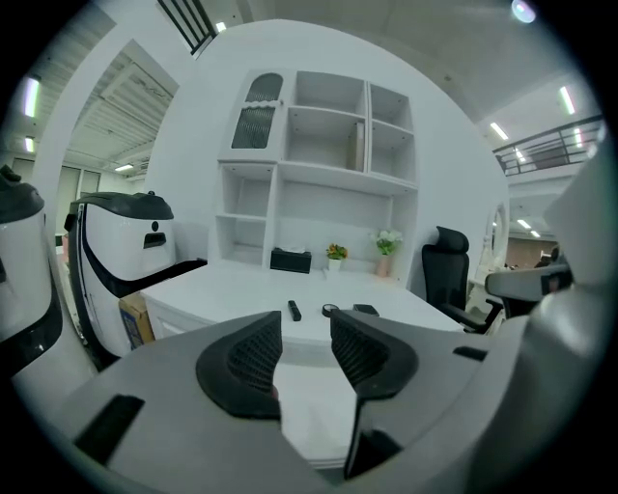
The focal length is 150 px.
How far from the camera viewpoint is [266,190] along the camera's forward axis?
2.707ft

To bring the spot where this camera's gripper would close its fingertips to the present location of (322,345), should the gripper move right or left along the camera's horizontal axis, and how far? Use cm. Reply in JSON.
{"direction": "right", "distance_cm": 2.6}

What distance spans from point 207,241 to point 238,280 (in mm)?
544

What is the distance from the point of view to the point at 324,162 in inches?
31.68

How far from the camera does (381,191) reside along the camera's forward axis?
0.750 metres

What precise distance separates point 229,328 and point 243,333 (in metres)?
0.010

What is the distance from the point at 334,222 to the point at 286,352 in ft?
2.338

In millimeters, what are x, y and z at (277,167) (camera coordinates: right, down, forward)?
(-130, -339, 598)

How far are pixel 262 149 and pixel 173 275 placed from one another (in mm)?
766

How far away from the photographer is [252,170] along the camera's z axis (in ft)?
2.121

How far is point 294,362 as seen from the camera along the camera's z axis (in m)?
0.310

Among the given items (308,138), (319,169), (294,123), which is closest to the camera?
(319,169)

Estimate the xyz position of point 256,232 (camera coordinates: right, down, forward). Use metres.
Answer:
(-0.304, -0.068, 0.849)

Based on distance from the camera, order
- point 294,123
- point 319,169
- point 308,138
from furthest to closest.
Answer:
point 308,138, point 294,123, point 319,169

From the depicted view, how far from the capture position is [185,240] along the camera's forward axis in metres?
0.855

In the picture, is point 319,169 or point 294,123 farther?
point 294,123

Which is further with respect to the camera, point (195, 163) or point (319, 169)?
point (195, 163)

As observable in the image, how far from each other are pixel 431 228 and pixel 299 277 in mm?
978

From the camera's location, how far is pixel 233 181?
71.3 centimetres

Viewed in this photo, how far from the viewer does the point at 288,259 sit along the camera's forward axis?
2.407 ft

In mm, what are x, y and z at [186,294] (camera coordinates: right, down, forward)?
(-349, 150, 339)

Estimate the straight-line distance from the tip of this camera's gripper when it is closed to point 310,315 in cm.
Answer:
29.6

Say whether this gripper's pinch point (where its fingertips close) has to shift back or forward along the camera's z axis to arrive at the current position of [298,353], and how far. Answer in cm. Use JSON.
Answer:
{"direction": "forward", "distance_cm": 18.3}

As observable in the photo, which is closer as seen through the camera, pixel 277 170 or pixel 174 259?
pixel 277 170

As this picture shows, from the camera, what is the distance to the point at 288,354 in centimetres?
29.6

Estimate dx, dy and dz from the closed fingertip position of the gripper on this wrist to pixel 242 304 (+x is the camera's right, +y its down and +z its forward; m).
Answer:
(-0.186, 0.117, 0.258)

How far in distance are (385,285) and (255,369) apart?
773mm
